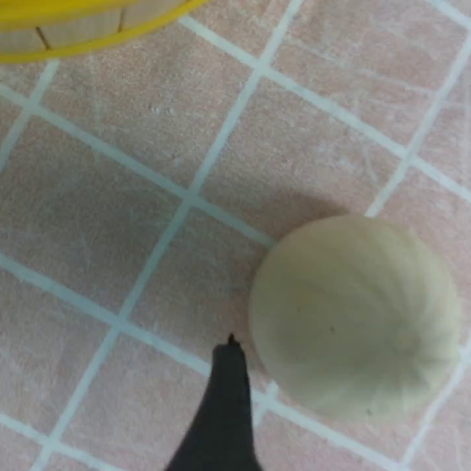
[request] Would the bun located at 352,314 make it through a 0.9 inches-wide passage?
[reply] No.
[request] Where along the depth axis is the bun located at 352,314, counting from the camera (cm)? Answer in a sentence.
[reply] Measured from the camera, the bun located at 352,314 is 14.0 centimetres away.
